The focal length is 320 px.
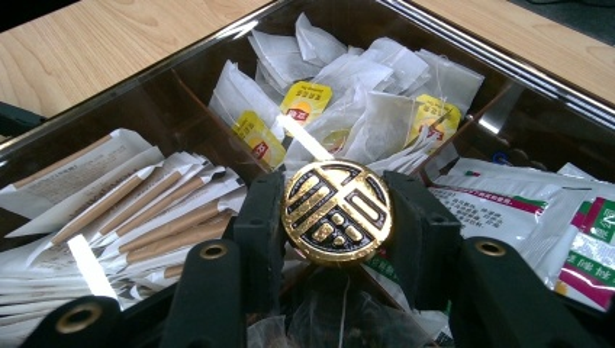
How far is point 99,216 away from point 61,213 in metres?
0.015

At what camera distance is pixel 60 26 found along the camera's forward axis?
284mm

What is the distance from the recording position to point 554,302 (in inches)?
2.05

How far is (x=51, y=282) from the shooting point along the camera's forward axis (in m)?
0.119

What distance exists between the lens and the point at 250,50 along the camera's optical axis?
183mm

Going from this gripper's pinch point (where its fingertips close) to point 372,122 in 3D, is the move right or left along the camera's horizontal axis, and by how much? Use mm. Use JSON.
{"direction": "right", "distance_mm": 22}

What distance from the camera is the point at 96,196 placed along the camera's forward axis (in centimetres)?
14.6

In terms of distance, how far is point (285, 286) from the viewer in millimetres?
110

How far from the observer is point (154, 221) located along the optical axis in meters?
0.139

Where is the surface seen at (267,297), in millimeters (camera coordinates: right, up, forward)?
(-9, -28, 72)

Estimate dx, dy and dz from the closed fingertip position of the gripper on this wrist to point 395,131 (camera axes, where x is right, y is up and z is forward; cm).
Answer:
(3.3, 2.7, 3.8)

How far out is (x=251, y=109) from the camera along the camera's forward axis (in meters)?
0.159

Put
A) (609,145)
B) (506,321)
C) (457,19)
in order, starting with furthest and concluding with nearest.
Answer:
(457,19) > (609,145) > (506,321)

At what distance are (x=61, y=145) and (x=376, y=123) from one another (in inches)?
5.80

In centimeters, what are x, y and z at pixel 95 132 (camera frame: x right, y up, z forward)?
(-10.3, 2.0, 15.2)

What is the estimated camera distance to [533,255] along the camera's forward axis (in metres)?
0.114

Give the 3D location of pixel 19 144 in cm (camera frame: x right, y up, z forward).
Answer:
(-12.5, 1.3, 13.6)

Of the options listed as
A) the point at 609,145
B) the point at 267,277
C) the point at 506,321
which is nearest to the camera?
the point at 506,321

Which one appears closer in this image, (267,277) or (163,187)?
(267,277)

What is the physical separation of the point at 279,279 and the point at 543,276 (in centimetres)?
9.6

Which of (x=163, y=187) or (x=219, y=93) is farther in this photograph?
(x=219, y=93)

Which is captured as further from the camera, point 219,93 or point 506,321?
point 219,93

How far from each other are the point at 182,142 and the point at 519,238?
0.560 feet

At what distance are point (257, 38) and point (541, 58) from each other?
0.216m

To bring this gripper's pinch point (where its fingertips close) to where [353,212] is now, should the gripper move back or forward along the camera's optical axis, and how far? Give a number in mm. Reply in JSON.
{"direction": "back", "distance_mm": 26}

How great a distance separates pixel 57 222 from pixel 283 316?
0.114 m

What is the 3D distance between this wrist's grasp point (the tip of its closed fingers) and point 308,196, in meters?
0.024
